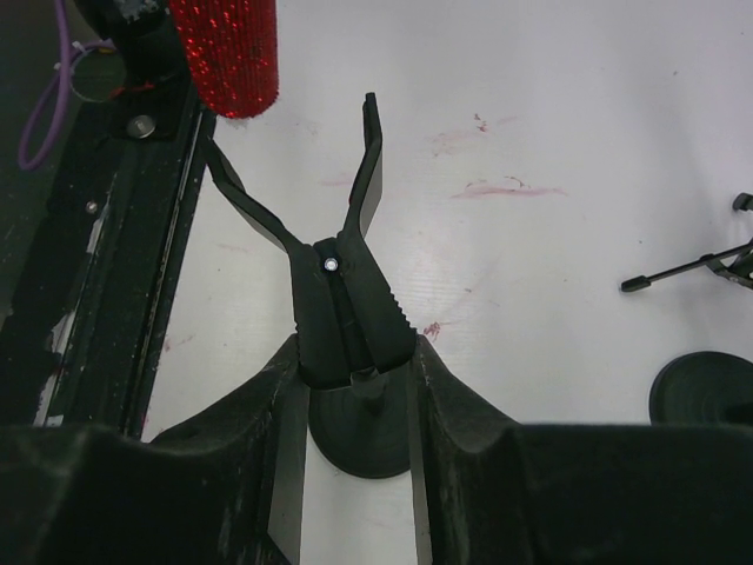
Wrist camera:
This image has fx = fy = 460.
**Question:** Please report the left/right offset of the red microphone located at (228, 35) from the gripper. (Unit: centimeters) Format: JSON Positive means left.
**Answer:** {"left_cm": 4.9}

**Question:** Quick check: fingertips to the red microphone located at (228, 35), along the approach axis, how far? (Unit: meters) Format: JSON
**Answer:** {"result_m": 0.099}

